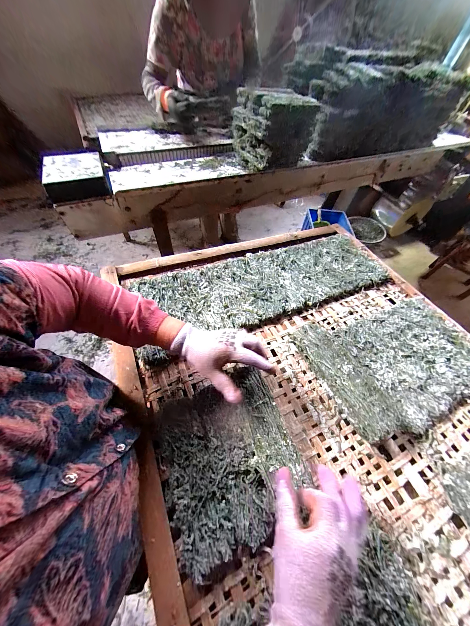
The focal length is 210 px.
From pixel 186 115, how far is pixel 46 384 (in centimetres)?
108.6

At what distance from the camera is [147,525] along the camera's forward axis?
0.280 metres

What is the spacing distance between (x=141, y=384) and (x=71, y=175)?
0.869m

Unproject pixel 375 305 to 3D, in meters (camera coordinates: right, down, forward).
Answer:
(0.368, -0.020, 0.539)

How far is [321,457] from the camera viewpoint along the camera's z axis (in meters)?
0.342

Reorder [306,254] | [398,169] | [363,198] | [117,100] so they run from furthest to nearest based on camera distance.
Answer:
1. [363,198]
2. [117,100]
3. [398,169]
4. [306,254]

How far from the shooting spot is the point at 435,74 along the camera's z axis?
0.798 m

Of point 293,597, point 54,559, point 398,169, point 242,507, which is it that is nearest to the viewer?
point 54,559

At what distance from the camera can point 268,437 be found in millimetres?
313

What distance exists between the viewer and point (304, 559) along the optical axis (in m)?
0.202

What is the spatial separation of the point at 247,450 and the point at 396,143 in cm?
149.6

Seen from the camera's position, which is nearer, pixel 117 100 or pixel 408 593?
pixel 408 593

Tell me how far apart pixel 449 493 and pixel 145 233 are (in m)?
2.251

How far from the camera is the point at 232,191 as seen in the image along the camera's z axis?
2.980 feet

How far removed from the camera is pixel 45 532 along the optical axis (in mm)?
147

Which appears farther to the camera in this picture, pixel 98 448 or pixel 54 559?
pixel 98 448

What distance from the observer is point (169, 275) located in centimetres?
52.5

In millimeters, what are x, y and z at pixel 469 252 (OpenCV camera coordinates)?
(2011, -519, 1759)

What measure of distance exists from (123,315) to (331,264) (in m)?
0.570

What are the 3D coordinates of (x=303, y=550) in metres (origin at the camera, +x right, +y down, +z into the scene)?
(0.069, 0.240, 0.207)

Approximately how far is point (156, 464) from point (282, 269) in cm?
51.2

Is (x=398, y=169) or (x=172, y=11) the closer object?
(x=172, y=11)

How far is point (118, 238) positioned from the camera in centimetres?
196.2
